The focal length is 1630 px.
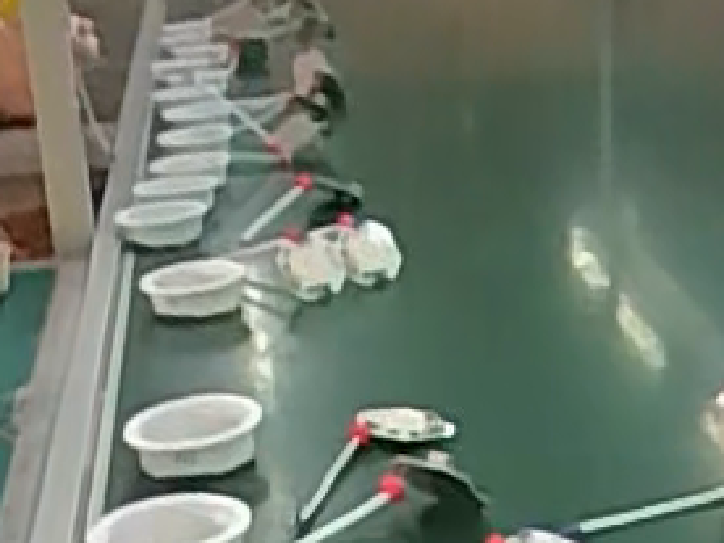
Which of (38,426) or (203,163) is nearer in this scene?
(38,426)

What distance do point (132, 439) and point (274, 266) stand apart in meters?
0.317

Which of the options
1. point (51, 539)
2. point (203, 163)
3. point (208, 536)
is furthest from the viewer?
point (203, 163)

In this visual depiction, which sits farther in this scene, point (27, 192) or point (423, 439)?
point (27, 192)

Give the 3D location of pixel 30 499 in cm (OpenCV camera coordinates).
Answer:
(-17.5, 12.1, 88.1)

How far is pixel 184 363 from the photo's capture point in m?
1.163

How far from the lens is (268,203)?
1.434 m

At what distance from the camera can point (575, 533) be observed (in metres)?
0.765

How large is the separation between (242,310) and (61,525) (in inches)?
12.67

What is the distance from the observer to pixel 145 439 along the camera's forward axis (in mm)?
886

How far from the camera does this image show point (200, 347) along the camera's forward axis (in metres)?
1.154

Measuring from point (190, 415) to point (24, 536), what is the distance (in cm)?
11.4

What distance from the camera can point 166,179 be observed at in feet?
5.163

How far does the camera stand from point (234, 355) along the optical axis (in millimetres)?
1142

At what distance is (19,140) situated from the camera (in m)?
1.646

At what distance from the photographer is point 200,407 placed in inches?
35.93

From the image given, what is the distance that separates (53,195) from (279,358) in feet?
0.891

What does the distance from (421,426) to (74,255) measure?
466 mm

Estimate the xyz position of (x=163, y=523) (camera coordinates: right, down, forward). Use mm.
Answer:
(-92, 117, 766)

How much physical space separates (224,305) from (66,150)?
0.235 m

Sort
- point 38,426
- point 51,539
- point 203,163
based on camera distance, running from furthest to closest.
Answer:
point 203,163 → point 38,426 → point 51,539

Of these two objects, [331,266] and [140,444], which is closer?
[140,444]

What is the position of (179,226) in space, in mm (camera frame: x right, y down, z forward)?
(-148, -36, 1341)
